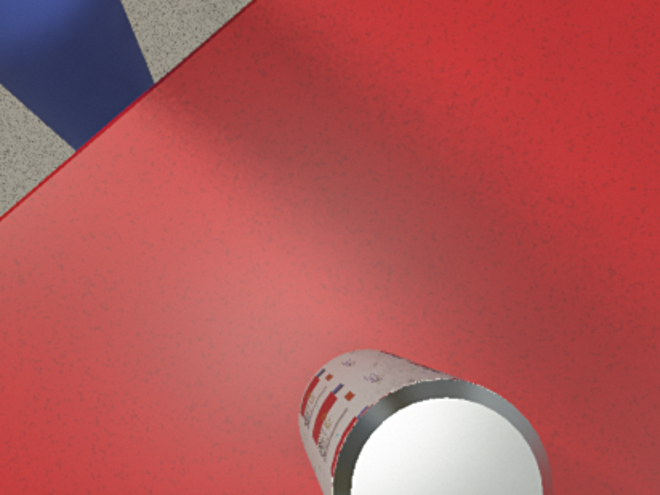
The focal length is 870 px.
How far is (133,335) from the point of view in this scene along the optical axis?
33.2 cm

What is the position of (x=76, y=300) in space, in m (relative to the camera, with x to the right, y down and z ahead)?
(-0.098, 0.020, 0.330)

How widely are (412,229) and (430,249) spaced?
0.033ft

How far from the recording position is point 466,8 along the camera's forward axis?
1.155 ft

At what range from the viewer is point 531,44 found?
1.161 feet

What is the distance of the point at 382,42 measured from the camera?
34.8 cm

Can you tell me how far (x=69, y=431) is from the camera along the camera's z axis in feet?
1.073

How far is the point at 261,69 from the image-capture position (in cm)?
34.3

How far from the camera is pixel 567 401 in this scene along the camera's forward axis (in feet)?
1.138

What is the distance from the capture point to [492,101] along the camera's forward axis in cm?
35.1

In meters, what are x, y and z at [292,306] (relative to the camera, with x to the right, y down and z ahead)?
(-0.015, 0.023, 0.338)
